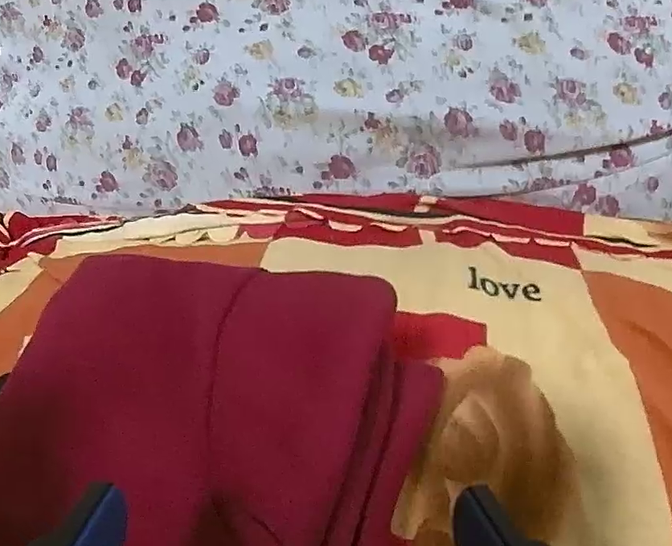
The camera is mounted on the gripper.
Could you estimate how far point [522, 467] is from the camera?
20.1 centimetres

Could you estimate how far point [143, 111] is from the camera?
48.1 centimetres

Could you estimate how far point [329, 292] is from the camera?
21.0 centimetres

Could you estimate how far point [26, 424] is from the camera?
18.2 centimetres

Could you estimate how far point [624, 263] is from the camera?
34.8 centimetres

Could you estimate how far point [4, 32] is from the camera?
51.9 centimetres

